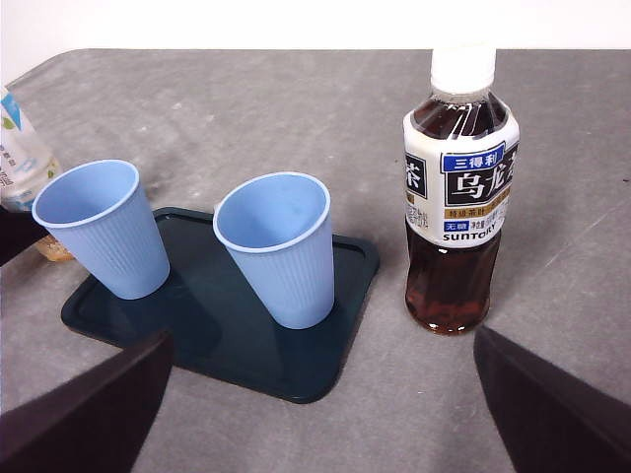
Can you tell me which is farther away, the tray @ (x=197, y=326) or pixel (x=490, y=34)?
Pixel (x=490, y=34), by depth.
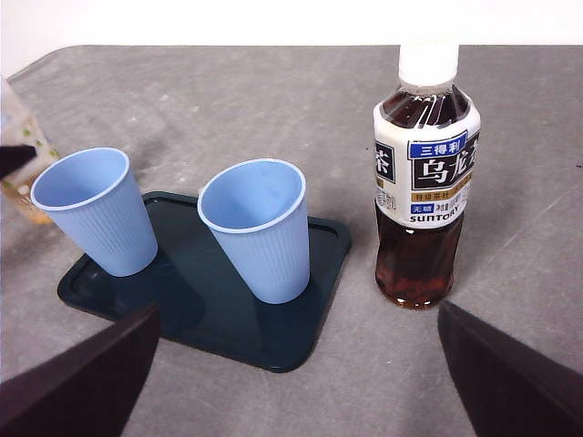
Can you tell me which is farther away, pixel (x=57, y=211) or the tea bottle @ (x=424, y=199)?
Pixel (x=57, y=211), by depth.
